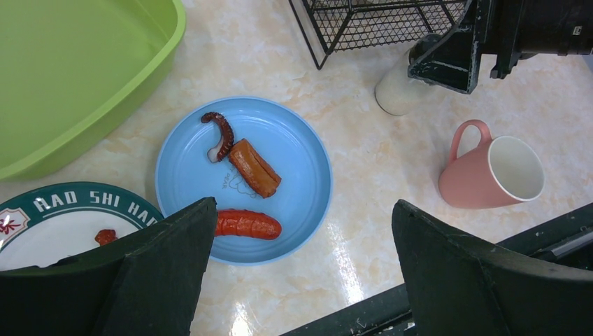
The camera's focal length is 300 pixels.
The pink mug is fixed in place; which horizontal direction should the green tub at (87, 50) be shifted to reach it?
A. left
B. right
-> B.
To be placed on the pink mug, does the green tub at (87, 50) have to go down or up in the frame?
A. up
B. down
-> B.
